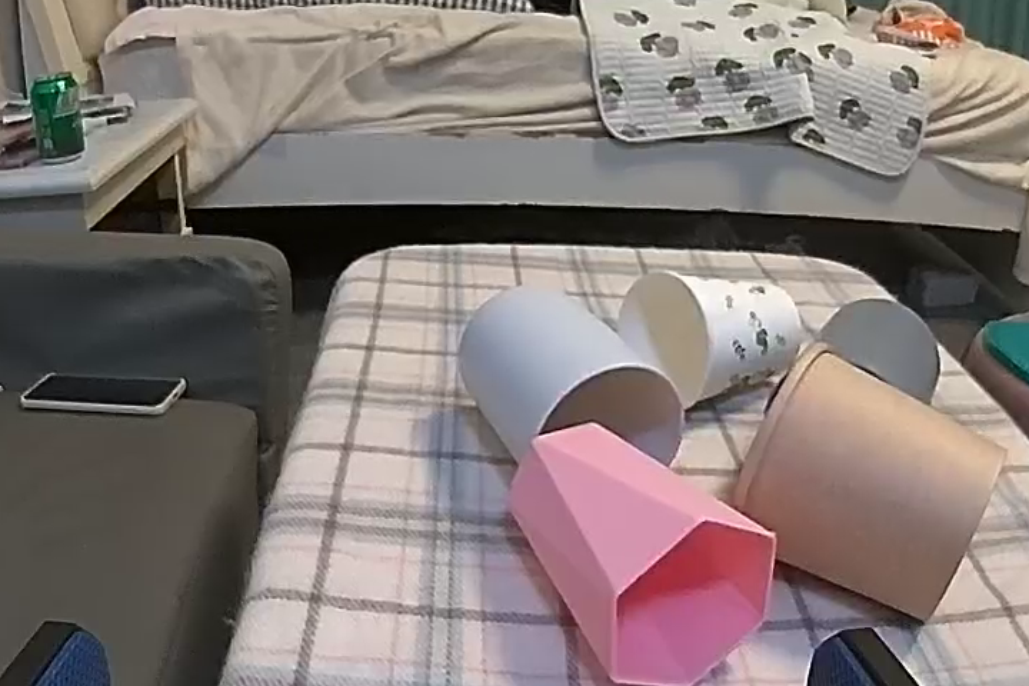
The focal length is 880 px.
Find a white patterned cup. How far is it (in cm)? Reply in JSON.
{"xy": [706, 330], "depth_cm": 41.2}
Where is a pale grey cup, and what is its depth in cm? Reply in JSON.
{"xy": [556, 372], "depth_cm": 35.1}
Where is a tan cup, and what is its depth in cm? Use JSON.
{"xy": [869, 505], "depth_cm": 28.7}
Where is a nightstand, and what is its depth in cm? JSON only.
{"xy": [32, 180], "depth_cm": 100.2}
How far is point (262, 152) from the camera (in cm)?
151.9
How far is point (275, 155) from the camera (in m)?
1.52
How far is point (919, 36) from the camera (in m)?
1.50
